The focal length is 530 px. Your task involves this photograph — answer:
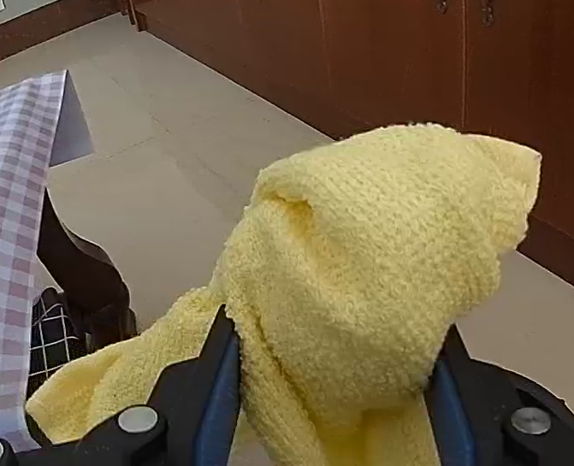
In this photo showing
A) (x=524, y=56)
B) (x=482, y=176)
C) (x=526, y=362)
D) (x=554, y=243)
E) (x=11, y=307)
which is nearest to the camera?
(x=482, y=176)

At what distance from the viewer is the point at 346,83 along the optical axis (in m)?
1.05

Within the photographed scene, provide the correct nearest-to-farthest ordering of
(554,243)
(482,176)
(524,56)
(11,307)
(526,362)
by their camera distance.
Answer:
1. (482,176)
2. (11,307)
3. (524,56)
4. (526,362)
5. (554,243)

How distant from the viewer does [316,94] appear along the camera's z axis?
1185 mm

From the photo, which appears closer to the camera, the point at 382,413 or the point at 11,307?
the point at 382,413

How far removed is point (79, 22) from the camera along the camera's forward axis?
255.7cm

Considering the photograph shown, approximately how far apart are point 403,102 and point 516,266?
1.179 feet

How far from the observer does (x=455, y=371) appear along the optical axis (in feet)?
0.29

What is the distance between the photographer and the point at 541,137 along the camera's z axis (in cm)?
68.7

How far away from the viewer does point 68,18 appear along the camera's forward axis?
8.236 ft

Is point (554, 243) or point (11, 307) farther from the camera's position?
point (554, 243)

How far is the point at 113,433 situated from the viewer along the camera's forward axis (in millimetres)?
75

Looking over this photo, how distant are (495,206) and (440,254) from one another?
1.6 cm

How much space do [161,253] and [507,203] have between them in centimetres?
98.2

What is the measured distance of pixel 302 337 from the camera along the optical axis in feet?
0.33

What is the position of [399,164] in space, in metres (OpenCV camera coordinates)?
(0.021, -0.013, 0.098)

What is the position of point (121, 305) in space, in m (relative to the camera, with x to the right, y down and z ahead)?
(-0.263, 0.118, 0.804)

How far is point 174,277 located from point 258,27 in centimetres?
68.4

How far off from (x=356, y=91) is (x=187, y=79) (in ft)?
2.73

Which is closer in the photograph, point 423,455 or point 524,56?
point 423,455

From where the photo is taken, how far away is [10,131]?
19.75 inches

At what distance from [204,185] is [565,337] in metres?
0.82

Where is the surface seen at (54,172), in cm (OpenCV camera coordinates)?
(-65.6, -15.7, 136.9)
